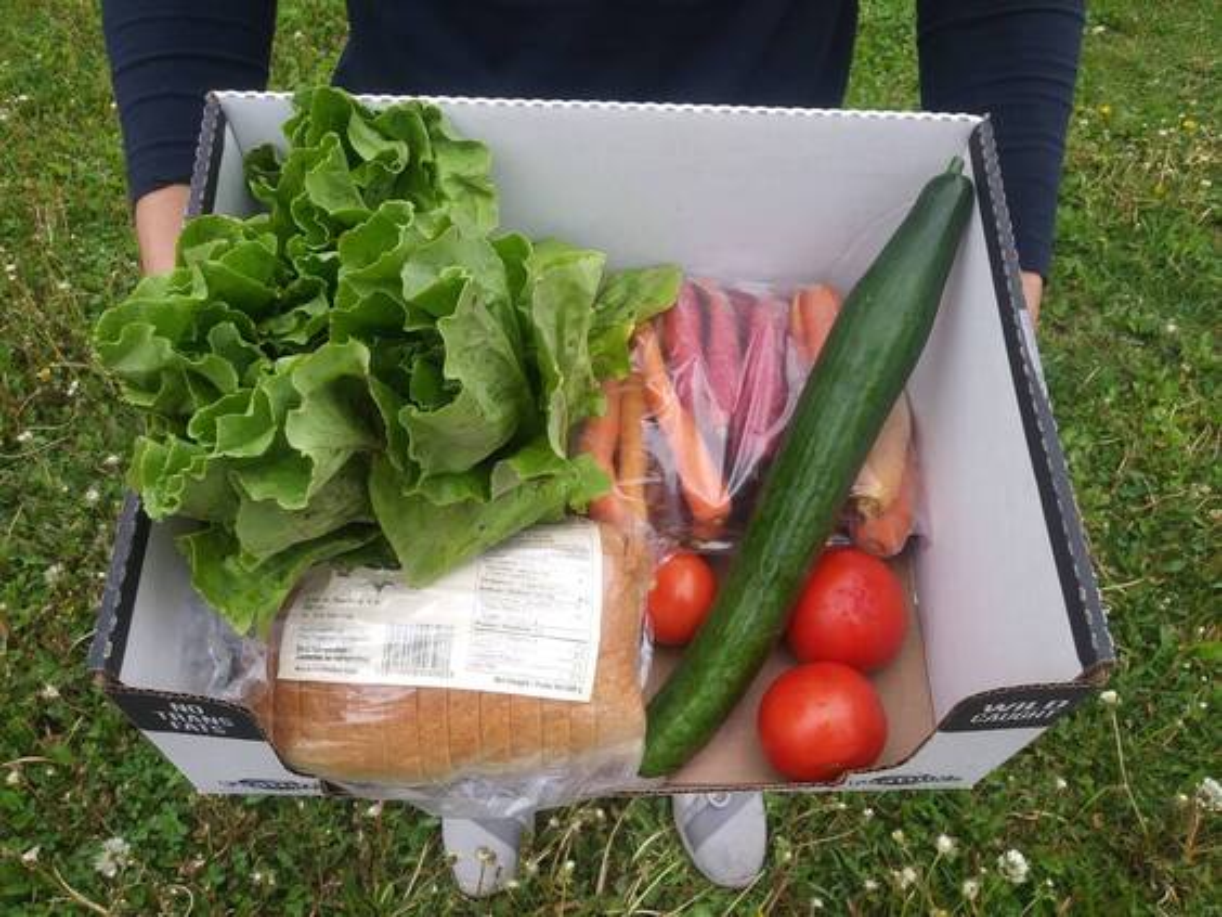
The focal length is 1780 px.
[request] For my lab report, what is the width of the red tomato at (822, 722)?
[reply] Around 68 millimeters.
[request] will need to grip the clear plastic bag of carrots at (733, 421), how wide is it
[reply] Around 179 millimeters.
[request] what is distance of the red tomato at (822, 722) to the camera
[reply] Around 923 millimeters.
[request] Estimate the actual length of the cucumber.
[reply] Around 365 millimeters.
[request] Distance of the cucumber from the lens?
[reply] Around 949 millimeters.
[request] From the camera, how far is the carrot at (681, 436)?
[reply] Around 989 millimeters.
